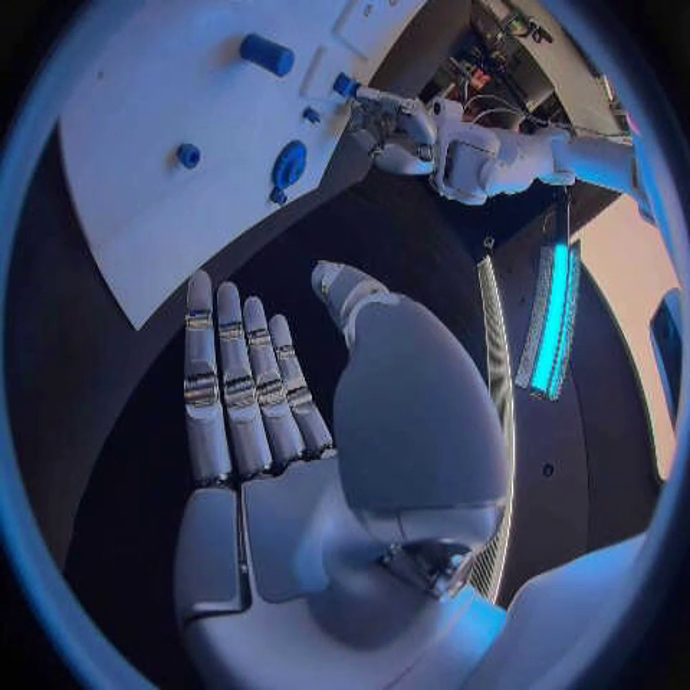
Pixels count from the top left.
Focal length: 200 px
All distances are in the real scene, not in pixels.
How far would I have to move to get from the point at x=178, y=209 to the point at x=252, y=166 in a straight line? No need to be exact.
about 4 in
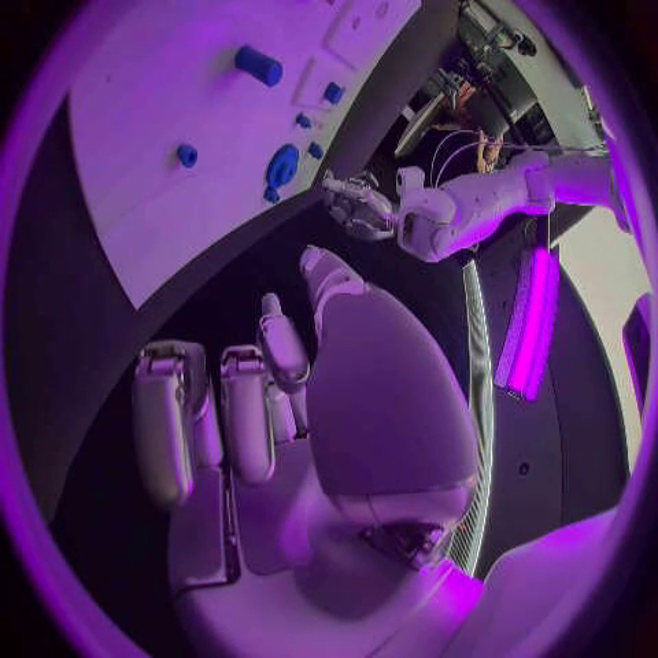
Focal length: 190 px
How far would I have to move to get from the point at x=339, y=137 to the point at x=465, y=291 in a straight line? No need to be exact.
about 90 in
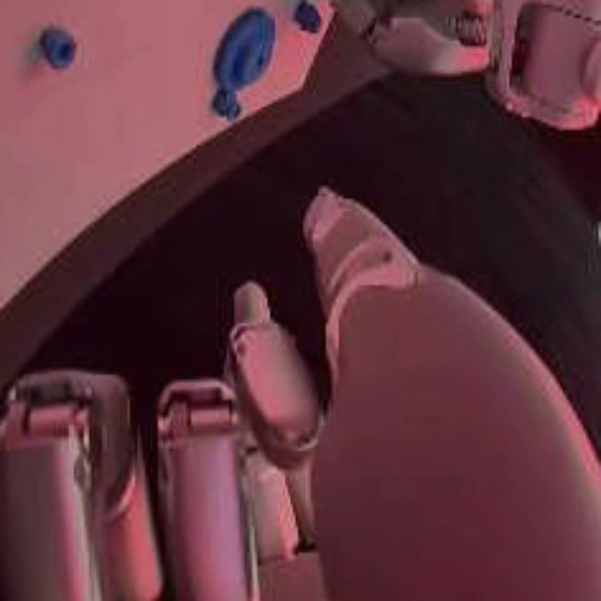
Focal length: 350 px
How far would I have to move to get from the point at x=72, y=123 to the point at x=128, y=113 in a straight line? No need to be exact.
about 2 in
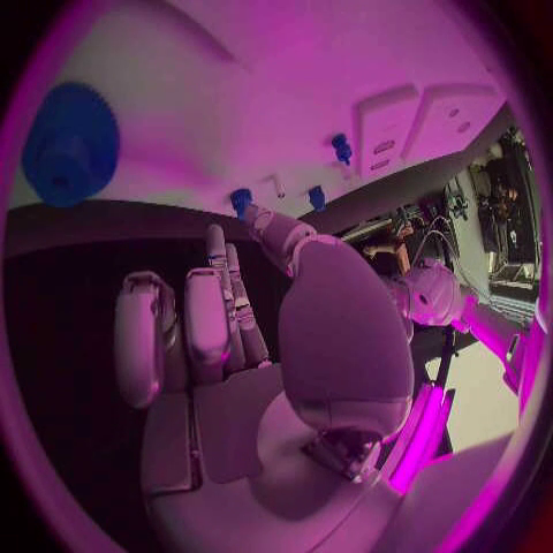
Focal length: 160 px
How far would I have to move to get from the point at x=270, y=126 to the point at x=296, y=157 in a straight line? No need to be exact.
about 2 in
